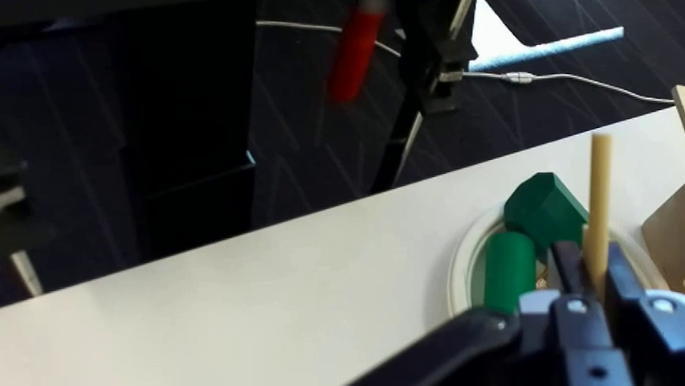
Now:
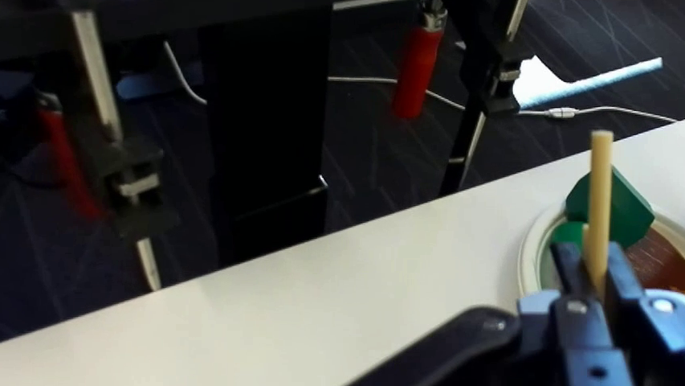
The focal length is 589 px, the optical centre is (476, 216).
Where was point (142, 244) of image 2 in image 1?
[16, 255]
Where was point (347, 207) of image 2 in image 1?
[291, 163]
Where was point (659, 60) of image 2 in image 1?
[621, 30]
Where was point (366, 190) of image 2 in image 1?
[312, 145]
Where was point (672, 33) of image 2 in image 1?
[636, 2]
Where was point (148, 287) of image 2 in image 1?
[28, 292]
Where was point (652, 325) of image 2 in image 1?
on the gripper
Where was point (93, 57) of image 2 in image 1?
out of view
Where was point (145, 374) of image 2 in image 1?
out of view
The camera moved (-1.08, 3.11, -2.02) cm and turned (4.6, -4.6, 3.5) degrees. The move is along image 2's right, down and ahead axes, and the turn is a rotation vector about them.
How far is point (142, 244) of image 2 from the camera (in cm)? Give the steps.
Same point in image 1: (16, 255)
Lens distortion: small
Corrected for the turn = (16, 255) rotated by (-4.6, 4.6, -3.5) degrees = (88, 325)
Parallax in y = 325 - 244 = 81 px
Pixels from centre = 325 - 216 = 109 px
Depth = (focal length * move down - pixels from centre * move ahead) / parallax = (589 * 3.11 - 109 * (-2.02)) / 81 = (1831.79 - (-220.18)) / 81 = 2051.97 / 81 = 25.3 cm
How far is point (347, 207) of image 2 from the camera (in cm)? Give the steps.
Same point in image 1: (291, 163)
Lens distortion: small
Corrected for the turn = (291, 163) rotated by (-4.6, 4.6, -3.5) degrees = (341, 221)
Parallax in y = 221 - 207 = 14 px
Pixels from centre = 221 - 216 = 5 px
Depth = (focal length * move down - pixels from centre * move ahead) / parallax = (589 * 3.11 - 5 * (-2.02)) / 14 = (1831.79 - (-10.1)) / 14 = 1841.89 / 14 = 131.6 cm
